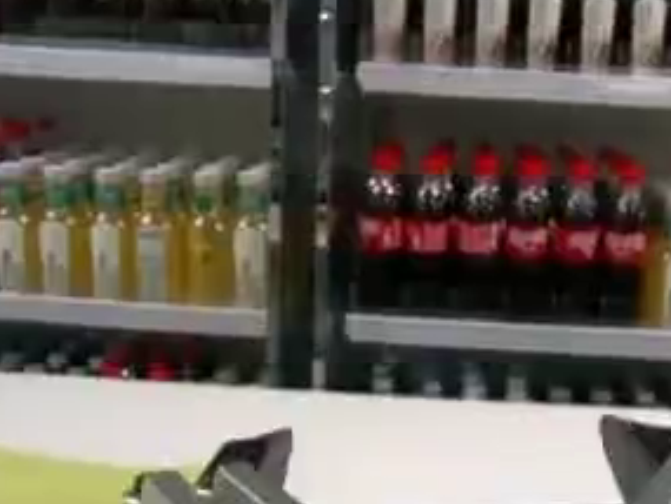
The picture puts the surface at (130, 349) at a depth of 135 cm.
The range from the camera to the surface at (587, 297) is 112 cm.
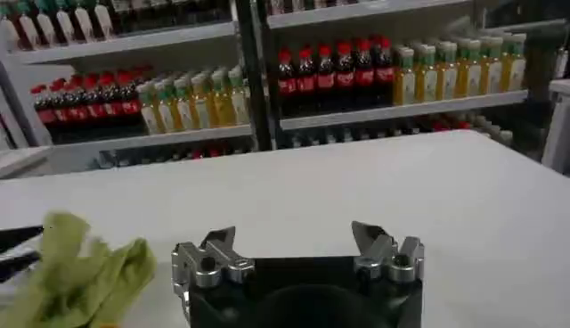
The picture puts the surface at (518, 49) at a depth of 101 cm.
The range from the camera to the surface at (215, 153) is 124 cm.
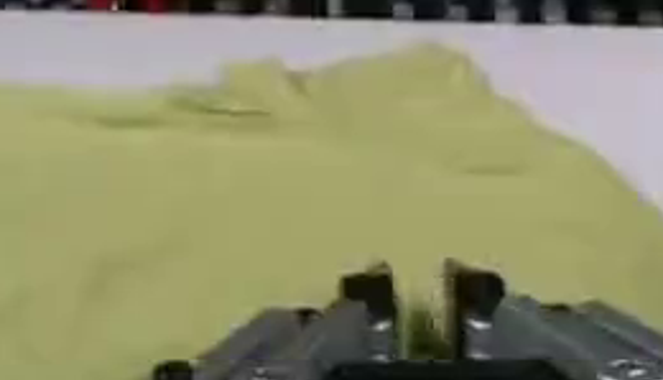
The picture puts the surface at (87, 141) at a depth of 44 cm.
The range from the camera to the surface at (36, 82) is 51 cm.
